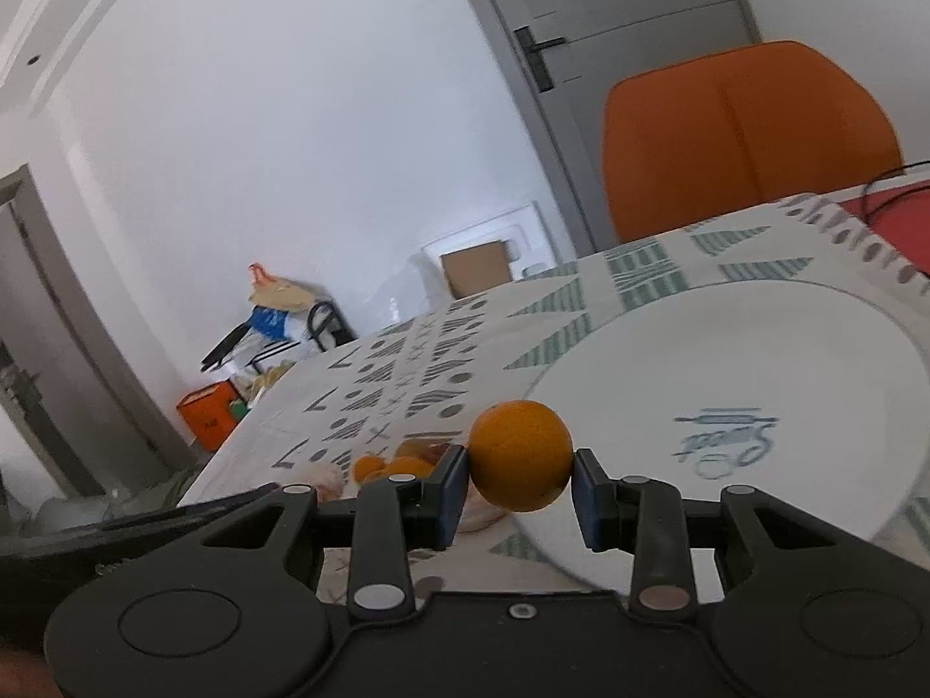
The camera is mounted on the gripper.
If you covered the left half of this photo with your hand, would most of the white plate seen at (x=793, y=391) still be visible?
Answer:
yes
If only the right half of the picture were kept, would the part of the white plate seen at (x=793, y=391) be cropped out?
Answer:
no
